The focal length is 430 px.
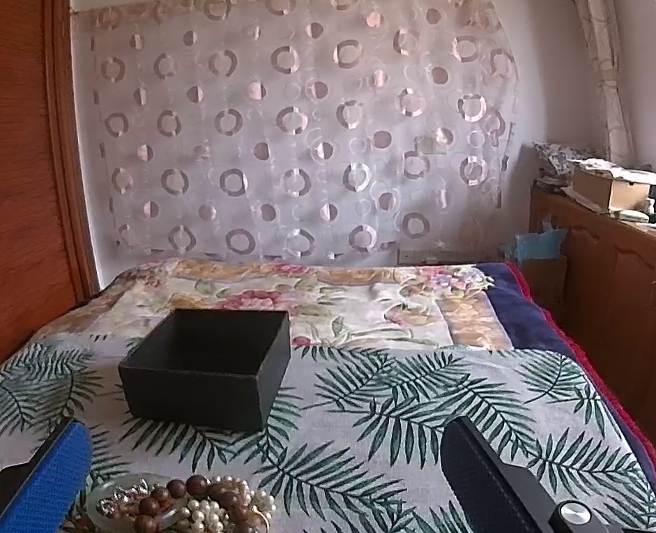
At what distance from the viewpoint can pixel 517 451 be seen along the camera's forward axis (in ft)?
0.97

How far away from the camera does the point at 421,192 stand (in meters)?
2.18

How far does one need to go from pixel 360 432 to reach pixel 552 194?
1.99 metres

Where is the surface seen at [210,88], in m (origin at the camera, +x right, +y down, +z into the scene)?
(-0.582, -0.934, 2.041)

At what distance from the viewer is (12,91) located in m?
0.95

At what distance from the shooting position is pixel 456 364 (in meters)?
0.43

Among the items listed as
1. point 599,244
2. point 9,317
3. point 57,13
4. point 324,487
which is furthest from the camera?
point 599,244

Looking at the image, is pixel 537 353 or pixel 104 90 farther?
pixel 104 90

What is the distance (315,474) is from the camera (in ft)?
0.94

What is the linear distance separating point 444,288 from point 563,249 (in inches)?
32.84

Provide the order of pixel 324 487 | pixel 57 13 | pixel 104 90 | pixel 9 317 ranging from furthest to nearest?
pixel 104 90, pixel 57 13, pixel 9 317, pixel 324 487

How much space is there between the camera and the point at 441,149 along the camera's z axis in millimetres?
2109

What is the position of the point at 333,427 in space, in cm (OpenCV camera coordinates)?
(0.7, 13.3, 34.1)

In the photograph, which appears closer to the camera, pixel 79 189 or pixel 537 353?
pixel 537 353

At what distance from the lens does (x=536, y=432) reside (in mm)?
315

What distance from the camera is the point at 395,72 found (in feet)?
6.57

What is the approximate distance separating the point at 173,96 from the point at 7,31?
1196 mm

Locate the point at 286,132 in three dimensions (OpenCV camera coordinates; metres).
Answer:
(-0.195, -0.686, 2.113)

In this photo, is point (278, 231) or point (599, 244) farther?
point (278, 231)

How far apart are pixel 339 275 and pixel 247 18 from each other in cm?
144.2

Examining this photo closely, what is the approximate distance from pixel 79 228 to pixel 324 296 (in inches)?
36.19

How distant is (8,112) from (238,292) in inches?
37.52

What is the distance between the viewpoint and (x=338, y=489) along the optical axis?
27.2cm
